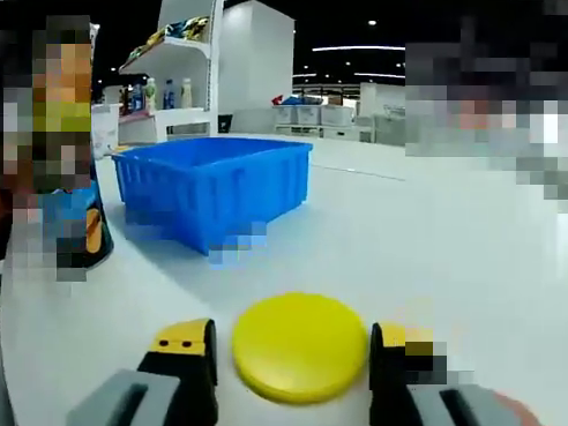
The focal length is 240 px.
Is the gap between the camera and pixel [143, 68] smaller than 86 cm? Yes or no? no
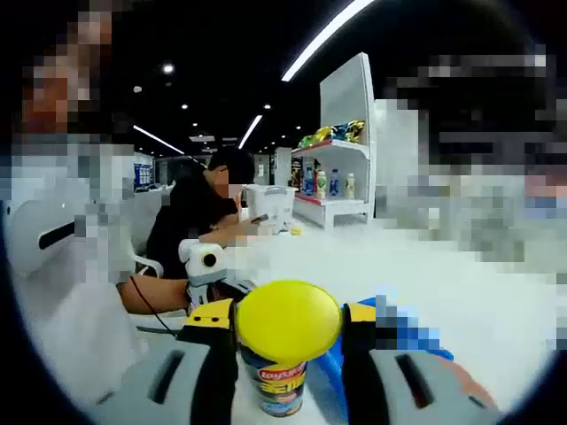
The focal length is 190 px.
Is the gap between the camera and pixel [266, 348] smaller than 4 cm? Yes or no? no
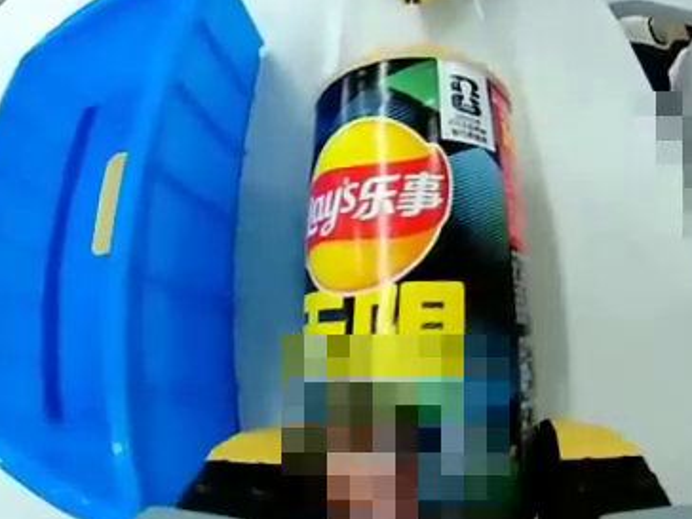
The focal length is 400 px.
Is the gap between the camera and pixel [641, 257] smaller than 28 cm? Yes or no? yes
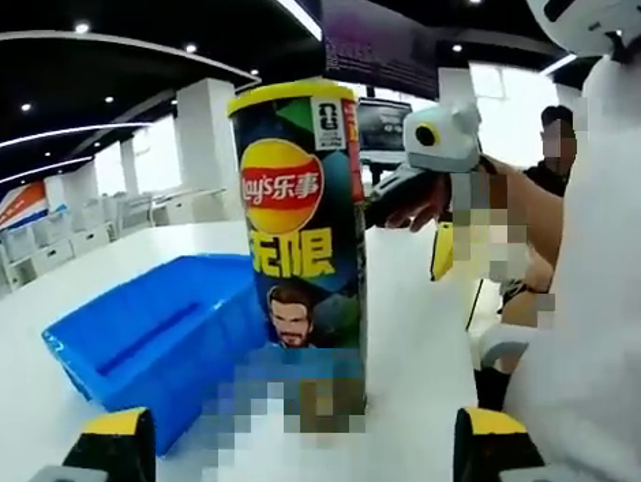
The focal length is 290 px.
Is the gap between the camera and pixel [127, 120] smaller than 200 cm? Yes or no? no
